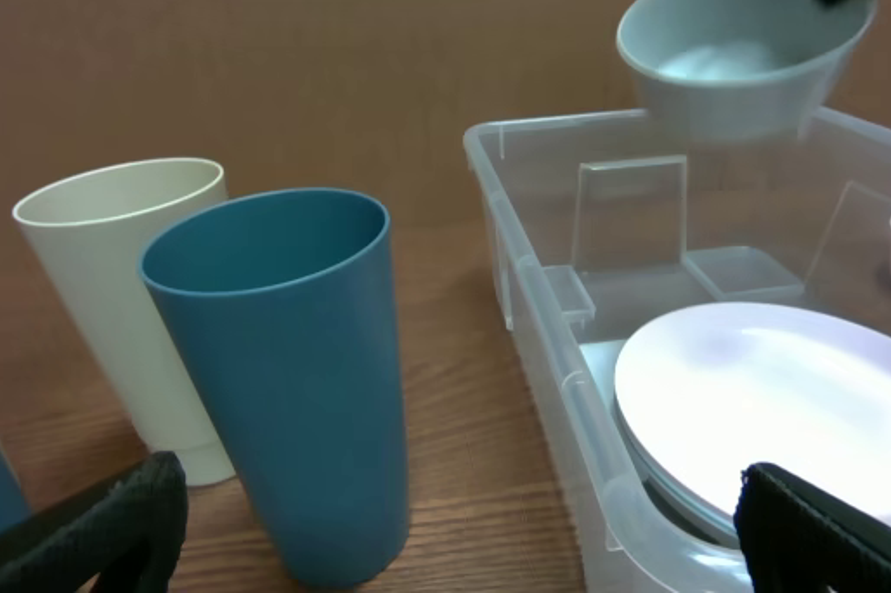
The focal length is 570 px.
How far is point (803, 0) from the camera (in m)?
0.293
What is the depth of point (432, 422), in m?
0.353
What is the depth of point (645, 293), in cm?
46.2
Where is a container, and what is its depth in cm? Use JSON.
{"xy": [640, 229], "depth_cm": 48.5}
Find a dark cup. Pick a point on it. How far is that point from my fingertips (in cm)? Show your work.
Where the fingertips would meet: pixel (461, 482), depth ≈ 9.5 cm
Dark cup: pixel (288, 382), depth ≈ 19.0 cm
Ahead = object depth - fingertip depth = 19.0 - 9.5 = 9.5 cm
Right of the fingertips ≈ -5.9 cm
Down from the fingertips ≈ 0.0 cm
Straight-line distance = sqrt(ahead^2 + right^2 + down^2) = sqrt(9.5^2 + (-5.9)^2 + 0.0^2) = 11.2 cm
